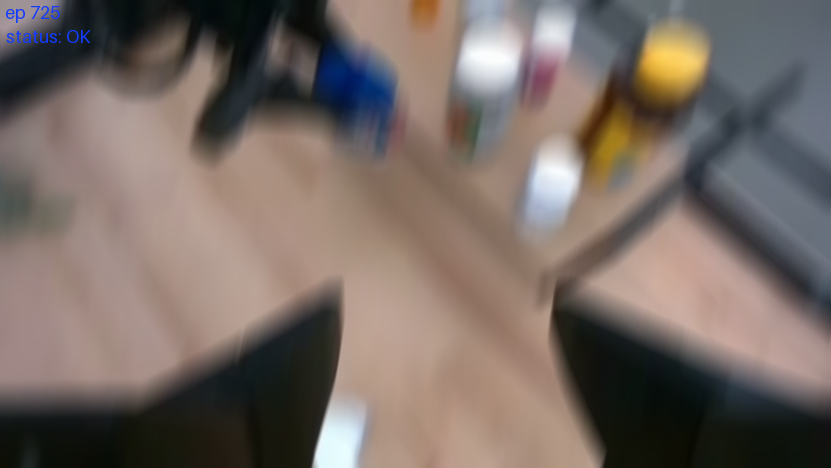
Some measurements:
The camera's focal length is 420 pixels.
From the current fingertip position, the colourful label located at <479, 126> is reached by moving 5 centimetres to the right, 1 centimetre up and 30 centimetres forward.
